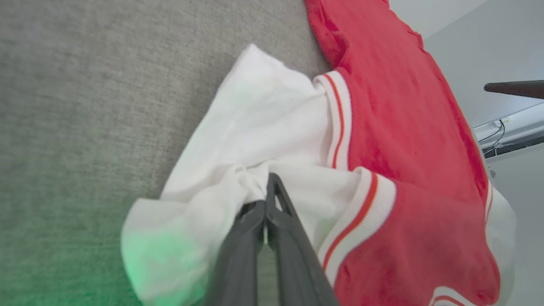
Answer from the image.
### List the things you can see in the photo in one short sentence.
There is a red and white garment on a grey fabric surface, a dark gripper, a dark pointed object and a pale surface with a cable.

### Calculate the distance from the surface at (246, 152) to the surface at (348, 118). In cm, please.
7

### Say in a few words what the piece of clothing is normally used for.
Being worn on the body

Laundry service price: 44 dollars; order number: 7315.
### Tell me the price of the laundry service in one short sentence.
The laundry service costs 44 dollars.

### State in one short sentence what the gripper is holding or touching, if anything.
The gripper is touching the white part of a red and white garment.

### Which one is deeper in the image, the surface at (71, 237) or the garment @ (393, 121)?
garment @ (393, 121)

